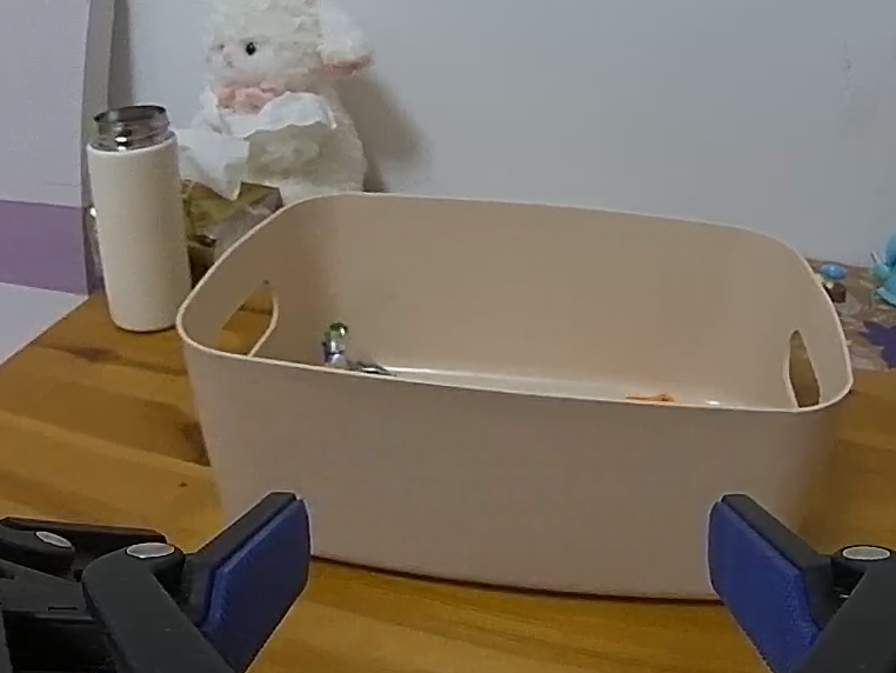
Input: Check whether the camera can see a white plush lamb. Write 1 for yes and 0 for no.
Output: 1
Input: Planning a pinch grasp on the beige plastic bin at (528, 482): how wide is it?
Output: 27.1 cm
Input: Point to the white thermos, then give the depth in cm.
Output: (134, 220), 55.7 cm
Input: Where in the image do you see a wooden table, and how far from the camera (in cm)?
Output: (528, 671), 35.5 cm
